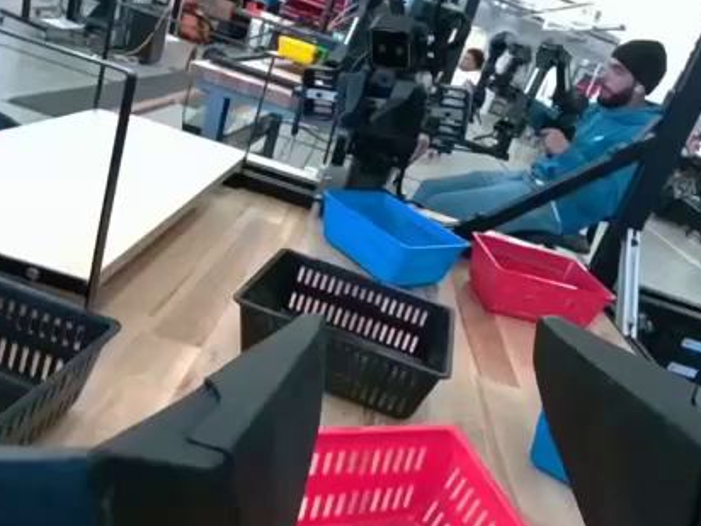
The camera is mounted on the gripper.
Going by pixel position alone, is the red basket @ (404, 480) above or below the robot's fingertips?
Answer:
below
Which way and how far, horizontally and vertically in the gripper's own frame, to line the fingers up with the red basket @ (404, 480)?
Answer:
left by 3 millimetres; down by 176 millimetres
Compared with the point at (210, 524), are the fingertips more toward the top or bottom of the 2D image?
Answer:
top
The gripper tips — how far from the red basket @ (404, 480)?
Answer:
233 millimetres
